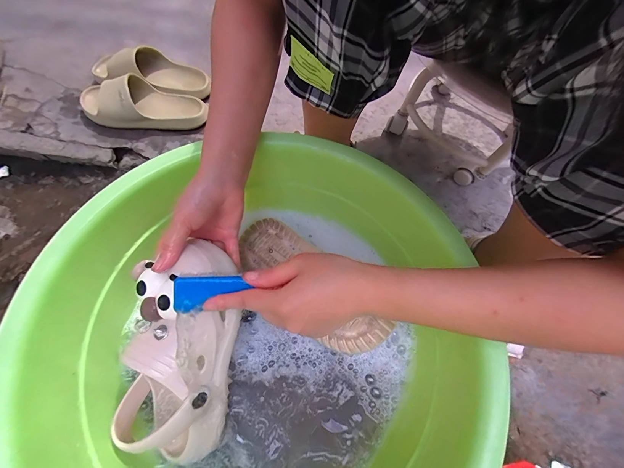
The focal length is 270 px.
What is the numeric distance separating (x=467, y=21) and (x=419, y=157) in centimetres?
29.9

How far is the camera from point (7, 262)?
0.478m

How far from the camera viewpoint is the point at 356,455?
0.313 meters

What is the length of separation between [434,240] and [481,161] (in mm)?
285

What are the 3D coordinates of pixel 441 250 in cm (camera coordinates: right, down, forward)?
(15.4, 2.0, 32.6)

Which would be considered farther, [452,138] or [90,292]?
[452,138]

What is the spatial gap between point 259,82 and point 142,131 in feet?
1.320

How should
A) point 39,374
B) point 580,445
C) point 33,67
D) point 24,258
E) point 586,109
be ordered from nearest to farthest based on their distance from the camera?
point 586,109, point 39,374, point 580,445, point 24,258, point 33,67

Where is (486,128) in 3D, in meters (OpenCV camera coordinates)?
(0.402, -0.243, 0.633)

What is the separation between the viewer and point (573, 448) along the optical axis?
0.382 metres

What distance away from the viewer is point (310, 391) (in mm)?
343

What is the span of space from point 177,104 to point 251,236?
37.6 cm

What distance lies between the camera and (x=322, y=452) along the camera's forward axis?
0.311 m

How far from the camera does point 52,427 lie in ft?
0.807

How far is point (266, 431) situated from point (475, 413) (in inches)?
8.92

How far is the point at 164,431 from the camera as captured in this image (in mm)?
260

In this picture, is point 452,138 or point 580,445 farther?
point 452,138

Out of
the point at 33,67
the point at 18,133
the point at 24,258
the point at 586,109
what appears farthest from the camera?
the point at 33,67

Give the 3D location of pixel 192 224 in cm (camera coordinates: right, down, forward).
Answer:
(-12.8, -1.0, 29.3)

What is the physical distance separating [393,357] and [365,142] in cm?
41.5

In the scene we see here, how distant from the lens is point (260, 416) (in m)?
0.329

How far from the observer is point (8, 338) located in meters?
0.243

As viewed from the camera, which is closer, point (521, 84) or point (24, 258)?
point (521, 84)
